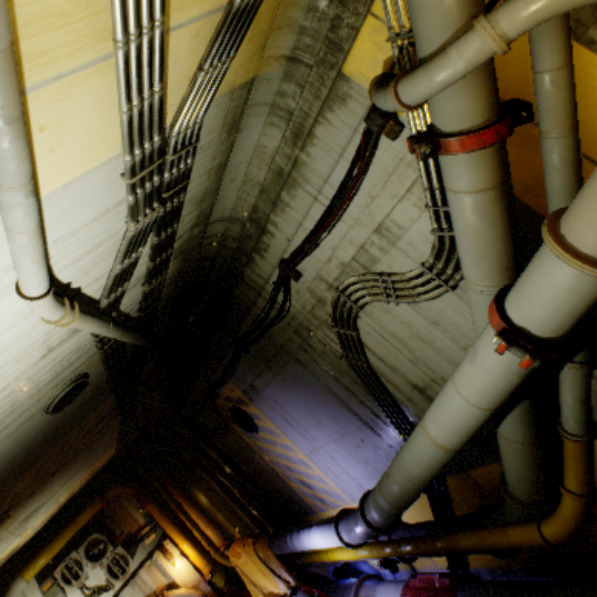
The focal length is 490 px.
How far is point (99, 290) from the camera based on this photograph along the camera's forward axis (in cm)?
576

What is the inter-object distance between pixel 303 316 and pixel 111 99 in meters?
5.23

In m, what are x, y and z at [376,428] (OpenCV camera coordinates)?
(1.23, 2.11, 8.89)

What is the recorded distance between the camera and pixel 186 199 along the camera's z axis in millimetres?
5951

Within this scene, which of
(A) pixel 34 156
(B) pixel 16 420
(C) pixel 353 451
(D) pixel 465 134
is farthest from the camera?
(C) pixel 353 451

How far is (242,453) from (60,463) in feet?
15.7

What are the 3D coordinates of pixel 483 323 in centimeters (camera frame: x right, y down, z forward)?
(171, 20, 504)

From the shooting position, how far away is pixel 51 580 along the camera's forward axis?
1491 centimetres

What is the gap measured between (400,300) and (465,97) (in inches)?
122

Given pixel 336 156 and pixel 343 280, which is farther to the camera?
pixel 343 280

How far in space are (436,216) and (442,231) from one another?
18 cm

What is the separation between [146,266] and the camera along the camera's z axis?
6.42m

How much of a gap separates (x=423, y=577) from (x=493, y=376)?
6.16m

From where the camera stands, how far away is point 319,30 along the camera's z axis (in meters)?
4.74

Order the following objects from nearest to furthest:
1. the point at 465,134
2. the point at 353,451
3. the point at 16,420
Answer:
the point at 465,134 → the point at 16,420 → the point at 353,451

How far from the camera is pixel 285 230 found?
702 centimetres

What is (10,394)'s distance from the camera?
584 cm

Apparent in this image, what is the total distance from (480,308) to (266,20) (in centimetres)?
338

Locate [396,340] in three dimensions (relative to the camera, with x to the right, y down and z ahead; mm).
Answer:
(1285, 526, 7141)

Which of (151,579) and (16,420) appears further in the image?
(151,579)

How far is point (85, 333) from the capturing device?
642 cm

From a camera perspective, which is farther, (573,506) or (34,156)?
(573,506)

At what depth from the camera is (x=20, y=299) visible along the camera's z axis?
4396mm
